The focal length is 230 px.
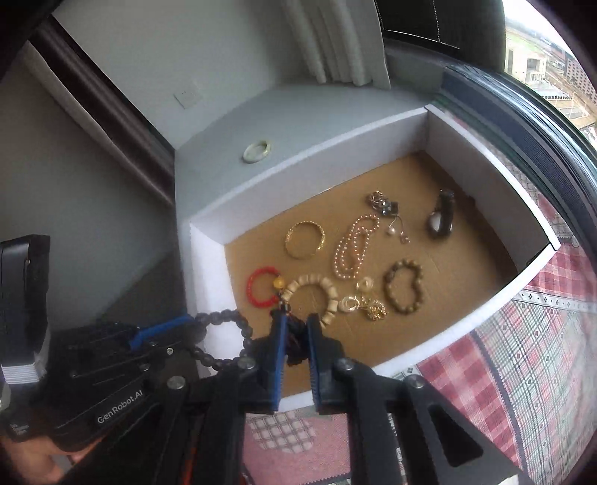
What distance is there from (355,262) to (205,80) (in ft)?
2.635

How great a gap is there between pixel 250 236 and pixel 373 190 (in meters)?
0.230

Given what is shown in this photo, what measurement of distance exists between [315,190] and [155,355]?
34.3 cm

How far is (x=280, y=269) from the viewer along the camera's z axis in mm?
361

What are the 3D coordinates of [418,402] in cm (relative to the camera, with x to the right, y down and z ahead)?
(4.0, 4.6, 5.5)

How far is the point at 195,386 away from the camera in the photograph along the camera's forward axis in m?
0.070

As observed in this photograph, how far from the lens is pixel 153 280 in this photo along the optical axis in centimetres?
140.2

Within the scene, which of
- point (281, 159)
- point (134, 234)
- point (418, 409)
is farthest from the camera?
point (134, 234)

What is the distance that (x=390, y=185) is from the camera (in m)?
0.351

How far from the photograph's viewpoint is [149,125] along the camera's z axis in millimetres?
616

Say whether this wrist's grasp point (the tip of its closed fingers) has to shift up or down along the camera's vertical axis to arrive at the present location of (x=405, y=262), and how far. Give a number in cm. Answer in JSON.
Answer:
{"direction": "up", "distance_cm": 3.0}

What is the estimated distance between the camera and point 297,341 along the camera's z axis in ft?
0.392

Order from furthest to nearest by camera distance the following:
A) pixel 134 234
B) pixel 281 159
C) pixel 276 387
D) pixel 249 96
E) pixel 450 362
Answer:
pixel 134 234, pixel 249 96, pixel 281 159, pixel 450 362, pixel 276 387

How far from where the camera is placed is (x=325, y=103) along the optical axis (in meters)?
0.535

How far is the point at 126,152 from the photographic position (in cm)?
52.9

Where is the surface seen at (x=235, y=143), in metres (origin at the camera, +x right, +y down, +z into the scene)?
(-0.170, -0.331, 0.590)

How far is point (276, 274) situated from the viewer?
359 mm

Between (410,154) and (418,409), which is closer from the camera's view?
(418,409)

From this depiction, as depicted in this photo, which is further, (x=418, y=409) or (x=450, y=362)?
(x=450, y=362)

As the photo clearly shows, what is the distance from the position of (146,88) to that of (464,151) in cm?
92.3

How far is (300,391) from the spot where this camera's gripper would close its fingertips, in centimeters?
20.8

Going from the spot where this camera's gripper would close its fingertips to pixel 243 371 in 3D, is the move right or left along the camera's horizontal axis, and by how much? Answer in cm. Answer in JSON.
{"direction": "left", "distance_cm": 2.0}

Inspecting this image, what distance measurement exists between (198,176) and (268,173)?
0.368m

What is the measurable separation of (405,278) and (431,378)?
0.144m

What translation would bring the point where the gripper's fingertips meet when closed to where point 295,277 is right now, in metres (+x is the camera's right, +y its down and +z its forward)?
(0.000, -0.008, 0.218)

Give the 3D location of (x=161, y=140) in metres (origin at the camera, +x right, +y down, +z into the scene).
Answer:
(-0.506, -0.445, 0.681)
